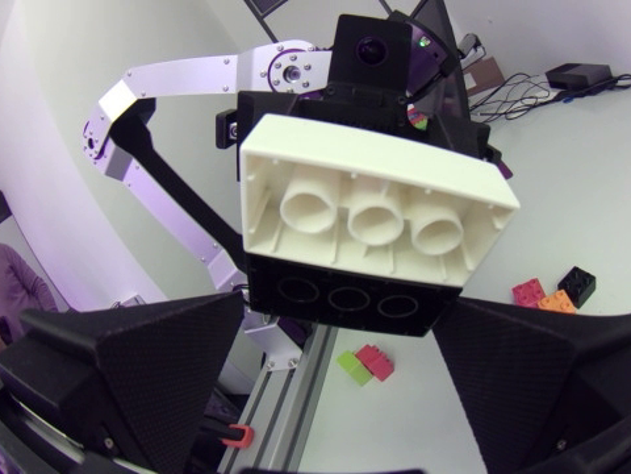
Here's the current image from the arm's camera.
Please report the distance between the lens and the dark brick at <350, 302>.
~91 mm
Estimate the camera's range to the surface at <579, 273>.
~206 mm
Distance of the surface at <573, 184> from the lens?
~320 mm
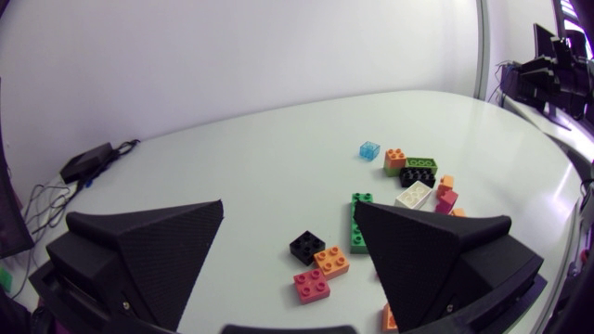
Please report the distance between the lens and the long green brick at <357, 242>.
~223 mm
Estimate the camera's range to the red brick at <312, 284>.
~187 mm
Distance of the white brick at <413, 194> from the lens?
~273 mm
